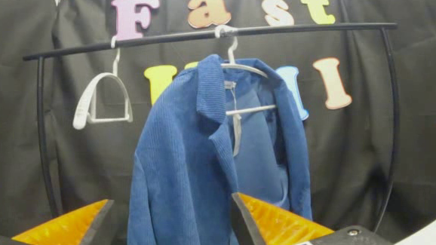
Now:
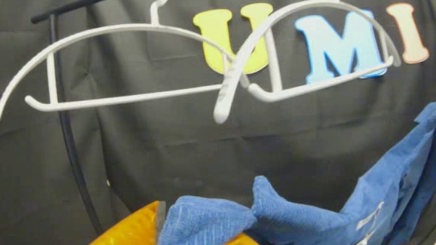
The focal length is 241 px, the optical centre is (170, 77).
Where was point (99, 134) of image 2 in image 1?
[57, 163]
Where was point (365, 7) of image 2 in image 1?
[291, 64]
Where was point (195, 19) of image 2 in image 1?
[146, 72]
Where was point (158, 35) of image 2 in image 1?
[114, 84]
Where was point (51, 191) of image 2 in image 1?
[11, 208]
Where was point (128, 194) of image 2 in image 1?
hidden
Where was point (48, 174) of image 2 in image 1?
[9, 192]
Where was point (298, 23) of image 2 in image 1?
hidden
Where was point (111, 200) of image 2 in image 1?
hidden
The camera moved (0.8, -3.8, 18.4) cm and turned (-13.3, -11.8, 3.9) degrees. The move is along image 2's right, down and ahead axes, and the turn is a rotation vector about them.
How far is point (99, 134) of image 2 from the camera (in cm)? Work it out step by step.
In image 1: (57, 163)
Lens distortion: too large to triangulate
Estimated depth ~ 105.4 cm
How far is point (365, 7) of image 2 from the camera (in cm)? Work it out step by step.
In image 1: (291, 64)
Lens distortion: too large to triangulate
Estimated depth ~ 67.2 cm
